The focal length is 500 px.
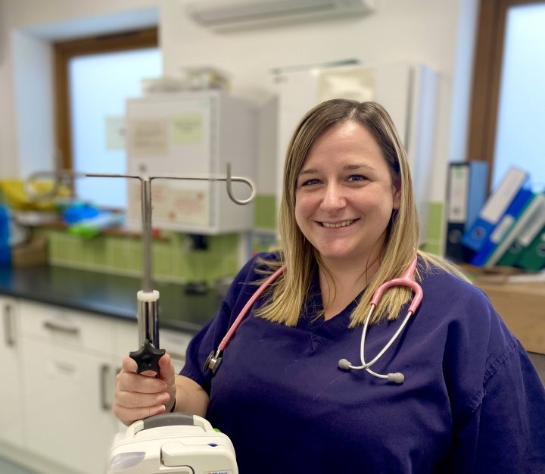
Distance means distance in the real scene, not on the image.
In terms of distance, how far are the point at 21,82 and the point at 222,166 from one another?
5.93 ft

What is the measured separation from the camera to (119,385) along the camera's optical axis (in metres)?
0.85

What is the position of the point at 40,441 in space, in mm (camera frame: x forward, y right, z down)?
(2293, -1073, 944)

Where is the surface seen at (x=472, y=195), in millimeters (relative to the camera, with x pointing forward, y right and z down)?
(1879, 759, -156)

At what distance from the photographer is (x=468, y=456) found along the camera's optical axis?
84 centimetres

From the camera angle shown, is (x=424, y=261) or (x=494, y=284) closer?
(x=424, y=261)

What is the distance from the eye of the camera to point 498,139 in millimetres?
2104

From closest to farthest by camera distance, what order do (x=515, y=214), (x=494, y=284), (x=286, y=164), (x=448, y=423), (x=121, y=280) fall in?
(x=448, y=423), (x=286, y=164), (x=494, y=284), (x=515, y=214), (x=121, y=280)

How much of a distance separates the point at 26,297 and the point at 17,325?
0.18 meters

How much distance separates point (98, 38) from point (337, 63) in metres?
1.83

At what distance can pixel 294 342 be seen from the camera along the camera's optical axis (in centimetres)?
97

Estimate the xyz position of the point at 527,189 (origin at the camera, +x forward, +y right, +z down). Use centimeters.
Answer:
(172, 88, -16)

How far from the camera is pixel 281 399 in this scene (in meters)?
0.91

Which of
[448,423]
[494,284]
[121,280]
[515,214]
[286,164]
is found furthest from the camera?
[121,280]

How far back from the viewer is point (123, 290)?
7.74 feet

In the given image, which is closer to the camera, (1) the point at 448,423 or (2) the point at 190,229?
(1) the point at 448,423

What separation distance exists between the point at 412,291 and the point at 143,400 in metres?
0.52

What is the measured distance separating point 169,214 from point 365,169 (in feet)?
4.67

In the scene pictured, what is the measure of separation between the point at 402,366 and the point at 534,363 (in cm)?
32

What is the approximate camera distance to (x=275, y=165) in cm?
224

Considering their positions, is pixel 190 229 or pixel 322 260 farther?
pixel 190 229

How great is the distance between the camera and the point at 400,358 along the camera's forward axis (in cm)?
86

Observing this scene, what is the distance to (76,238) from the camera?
2.89 m
